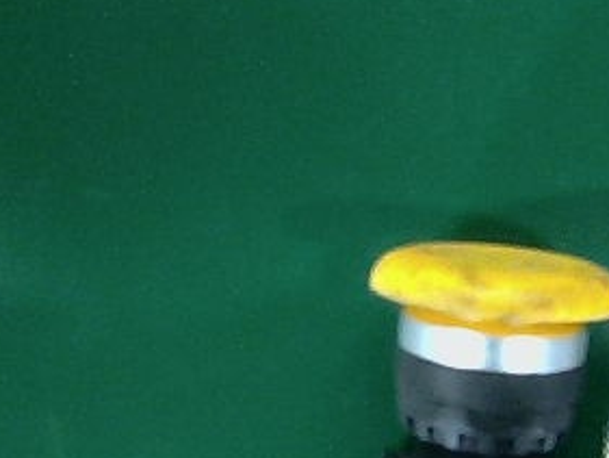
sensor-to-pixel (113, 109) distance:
16.9 cm
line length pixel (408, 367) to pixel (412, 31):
5.5 cm
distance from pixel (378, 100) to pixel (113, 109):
4.3 cm
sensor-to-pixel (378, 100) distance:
16.6 cm
